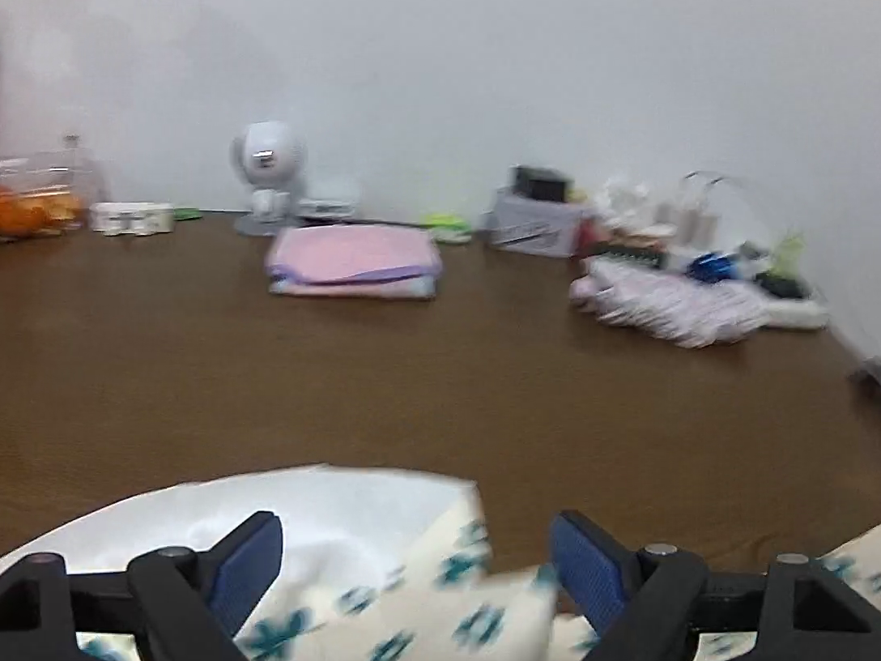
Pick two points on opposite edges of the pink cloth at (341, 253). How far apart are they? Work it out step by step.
Physical size ≈ 16.1 cm
Opposite edges: (268, 256), (436, 251)
Apparent size = √((436 − 268)² + (256 − 251)²) = 168 px
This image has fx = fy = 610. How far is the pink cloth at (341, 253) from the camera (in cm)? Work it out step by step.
Depth = focal length × physical size ÷ apparent size = 610 × 16.1 ÷ 168 = 58.5 cm
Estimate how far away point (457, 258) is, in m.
0.66
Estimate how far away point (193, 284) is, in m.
0.53
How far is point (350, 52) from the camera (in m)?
0.65
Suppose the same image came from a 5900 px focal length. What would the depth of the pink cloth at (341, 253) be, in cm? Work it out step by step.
Depth = focal length × physical size ÷ apparent size = 5900 × 16.1 ÷ 168 = 565.4 cm
